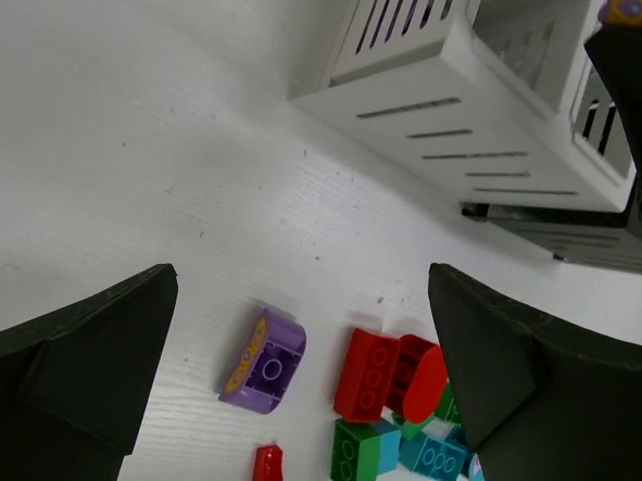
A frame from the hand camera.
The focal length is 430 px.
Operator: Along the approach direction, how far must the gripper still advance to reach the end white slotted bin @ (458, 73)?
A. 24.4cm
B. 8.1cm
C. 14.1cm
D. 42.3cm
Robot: B
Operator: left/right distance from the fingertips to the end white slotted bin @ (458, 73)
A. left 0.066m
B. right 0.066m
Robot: B
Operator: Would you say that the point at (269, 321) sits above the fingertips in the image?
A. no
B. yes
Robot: A
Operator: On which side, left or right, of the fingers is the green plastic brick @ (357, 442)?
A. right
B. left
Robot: A
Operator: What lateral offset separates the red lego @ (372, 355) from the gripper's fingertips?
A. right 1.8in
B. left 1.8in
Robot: A
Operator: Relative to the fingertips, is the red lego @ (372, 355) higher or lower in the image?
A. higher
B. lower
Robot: B
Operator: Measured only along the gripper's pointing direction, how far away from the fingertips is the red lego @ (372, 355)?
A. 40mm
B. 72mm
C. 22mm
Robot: A
